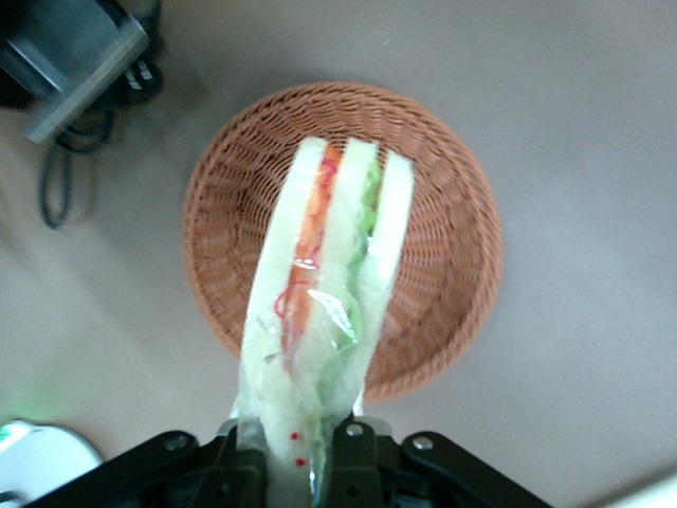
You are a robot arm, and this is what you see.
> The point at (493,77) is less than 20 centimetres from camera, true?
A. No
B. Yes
A
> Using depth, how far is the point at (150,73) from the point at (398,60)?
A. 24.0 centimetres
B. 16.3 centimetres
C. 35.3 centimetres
A
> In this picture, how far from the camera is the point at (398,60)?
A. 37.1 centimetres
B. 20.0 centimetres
A
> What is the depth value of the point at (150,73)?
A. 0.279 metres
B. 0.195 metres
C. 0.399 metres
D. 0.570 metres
C
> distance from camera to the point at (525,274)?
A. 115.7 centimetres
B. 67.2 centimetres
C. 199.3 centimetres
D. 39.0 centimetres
D
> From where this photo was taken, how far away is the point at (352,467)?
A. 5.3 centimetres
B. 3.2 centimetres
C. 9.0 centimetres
C
